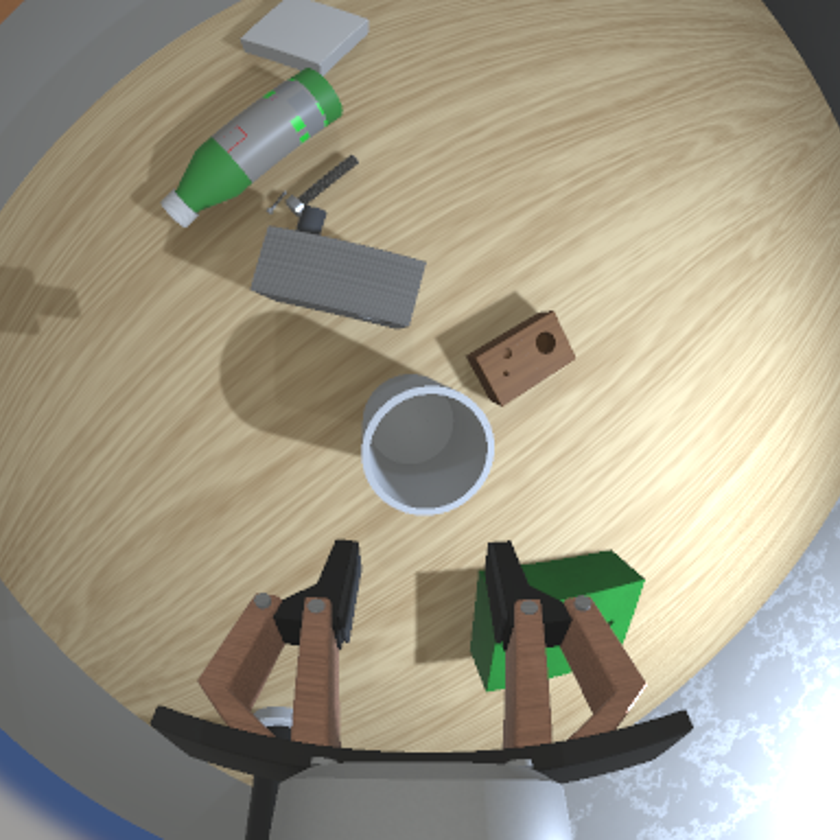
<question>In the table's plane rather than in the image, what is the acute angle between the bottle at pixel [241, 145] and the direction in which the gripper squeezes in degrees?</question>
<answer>42</answer>
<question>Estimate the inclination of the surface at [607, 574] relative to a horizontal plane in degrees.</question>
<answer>90</answer>
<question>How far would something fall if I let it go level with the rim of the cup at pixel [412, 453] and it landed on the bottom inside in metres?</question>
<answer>0.08</answer>
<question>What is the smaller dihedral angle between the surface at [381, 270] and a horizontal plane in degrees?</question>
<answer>0</answer>
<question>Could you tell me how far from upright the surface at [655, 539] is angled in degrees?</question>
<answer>90</answer>
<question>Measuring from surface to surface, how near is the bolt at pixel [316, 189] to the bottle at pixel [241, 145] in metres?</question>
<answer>0.03</answer>
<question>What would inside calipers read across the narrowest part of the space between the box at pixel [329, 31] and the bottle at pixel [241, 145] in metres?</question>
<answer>0.02</answer>
